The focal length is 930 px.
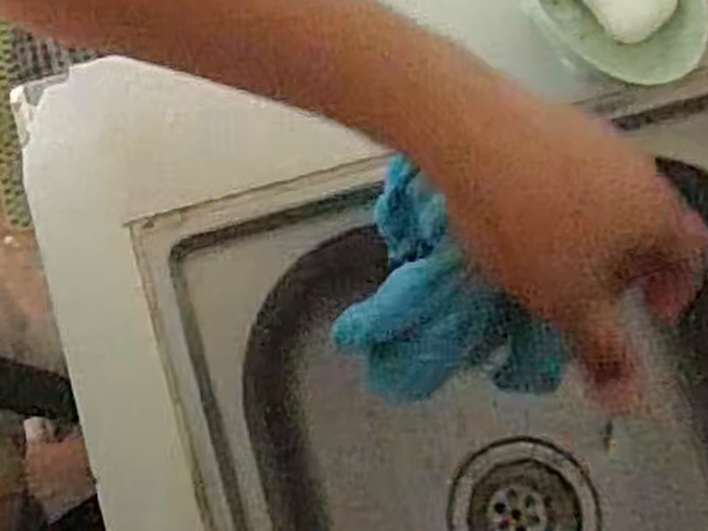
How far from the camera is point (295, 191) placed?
52.4cm

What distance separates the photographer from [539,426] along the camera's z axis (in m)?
0.710

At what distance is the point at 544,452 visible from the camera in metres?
0.709

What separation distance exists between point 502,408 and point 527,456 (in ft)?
0.127

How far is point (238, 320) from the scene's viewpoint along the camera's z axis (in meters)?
0.530

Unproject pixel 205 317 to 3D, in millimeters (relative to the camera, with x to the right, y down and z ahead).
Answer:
(-85, 29, 526)

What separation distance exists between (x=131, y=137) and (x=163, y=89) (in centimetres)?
3.5

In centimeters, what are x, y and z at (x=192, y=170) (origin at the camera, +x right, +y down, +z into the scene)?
(-9.5, -5.6, 53.9)

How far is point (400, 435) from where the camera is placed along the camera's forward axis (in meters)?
0.709

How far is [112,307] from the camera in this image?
54.8cm

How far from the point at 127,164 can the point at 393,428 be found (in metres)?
0.296

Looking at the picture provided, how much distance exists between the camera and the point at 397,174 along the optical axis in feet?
1.379

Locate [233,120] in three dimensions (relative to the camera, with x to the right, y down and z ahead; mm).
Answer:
(-70, -84, 531)

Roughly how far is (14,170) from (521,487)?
91.1 centimetres

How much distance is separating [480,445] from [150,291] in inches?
12.08

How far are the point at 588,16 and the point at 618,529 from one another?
0.375m

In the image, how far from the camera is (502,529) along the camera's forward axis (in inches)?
27.78

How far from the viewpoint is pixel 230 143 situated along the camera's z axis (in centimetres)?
53.5
